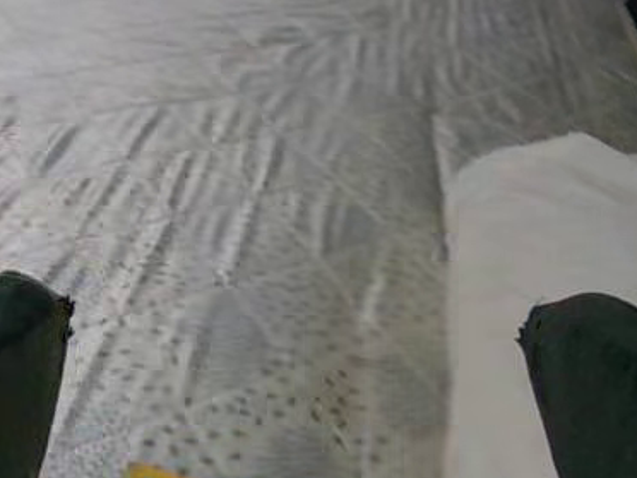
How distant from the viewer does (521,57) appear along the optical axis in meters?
1.07

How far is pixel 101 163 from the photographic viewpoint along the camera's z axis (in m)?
0.70

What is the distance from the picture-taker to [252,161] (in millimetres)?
749

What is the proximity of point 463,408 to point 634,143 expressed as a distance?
1.976 feet

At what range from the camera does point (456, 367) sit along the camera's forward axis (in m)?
0.50

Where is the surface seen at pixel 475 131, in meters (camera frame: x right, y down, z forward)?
(0.189, -0.131, 0.890)

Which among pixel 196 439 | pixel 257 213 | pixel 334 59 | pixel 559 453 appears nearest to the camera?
pixel 559 453

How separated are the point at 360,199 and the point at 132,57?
36.1cm

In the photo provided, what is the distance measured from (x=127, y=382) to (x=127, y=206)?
0.21 metres

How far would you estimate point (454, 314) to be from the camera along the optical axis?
22.02 inches

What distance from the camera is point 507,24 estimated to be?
1.15 metres

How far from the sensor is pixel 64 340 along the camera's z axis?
95 mm

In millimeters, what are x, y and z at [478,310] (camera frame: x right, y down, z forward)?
(114, 53, 520)

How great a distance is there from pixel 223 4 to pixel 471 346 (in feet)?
2.39

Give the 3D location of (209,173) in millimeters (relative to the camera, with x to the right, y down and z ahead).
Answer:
(-113, -67, 718)

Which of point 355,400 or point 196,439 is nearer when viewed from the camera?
point 196,439

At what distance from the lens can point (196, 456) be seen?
1.543 feet

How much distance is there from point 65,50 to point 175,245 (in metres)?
0.38

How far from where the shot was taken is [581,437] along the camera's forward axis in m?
0.09

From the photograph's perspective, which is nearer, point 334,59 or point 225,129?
point 225,129

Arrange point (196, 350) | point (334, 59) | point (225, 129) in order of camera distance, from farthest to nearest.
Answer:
1. point (334, 59)
2. point (225, 129)
3. point (196, 350)

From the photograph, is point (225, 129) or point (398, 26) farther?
point (398, 26)

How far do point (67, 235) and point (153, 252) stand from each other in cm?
7.8
